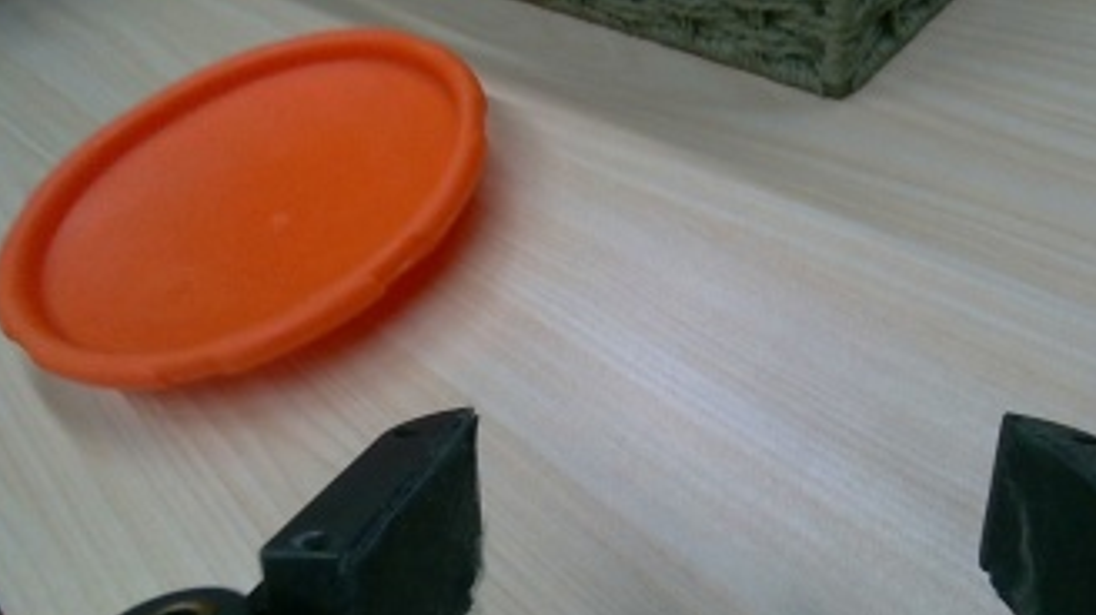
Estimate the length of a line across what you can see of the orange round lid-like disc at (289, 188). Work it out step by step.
True size ≈ 14.3 cm
Edge pixels: (7, 330), (479, 94)
Apparent size = √((479 - 7)² + (330 - 94)²) = 528 px
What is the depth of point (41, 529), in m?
0.18
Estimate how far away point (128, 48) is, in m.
0.34
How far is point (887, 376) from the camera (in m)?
0.16
